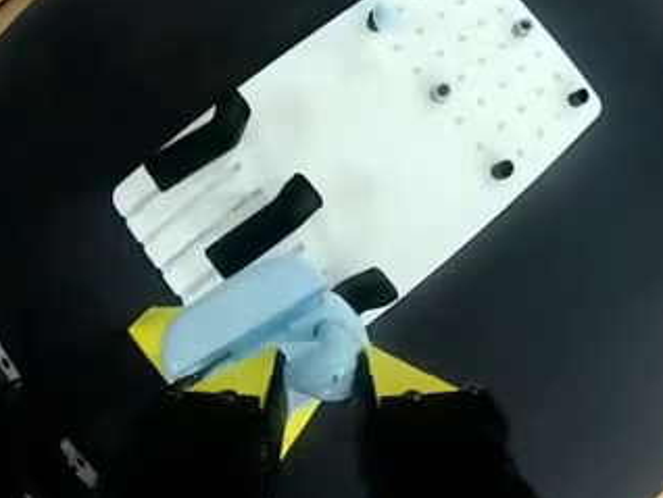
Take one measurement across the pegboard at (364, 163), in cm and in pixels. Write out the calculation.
Real size ≈ 15.8 cm
Edges: (280, 58), (443, 261)
Apparent size = √((443 − 280)² + (261 − 58)²) = 260 px
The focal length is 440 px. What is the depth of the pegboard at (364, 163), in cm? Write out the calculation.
Depth = focal length × real size / apparent size = 440 × 15.8 / 260 = 26.7 cm
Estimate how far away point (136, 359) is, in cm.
24.6
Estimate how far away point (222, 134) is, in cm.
23.5
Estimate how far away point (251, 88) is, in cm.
26.0
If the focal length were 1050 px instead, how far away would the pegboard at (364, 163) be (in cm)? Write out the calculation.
Depth = focal length × real size / apparent size = 1050 × 15.8 / 260 = 63.8 cm
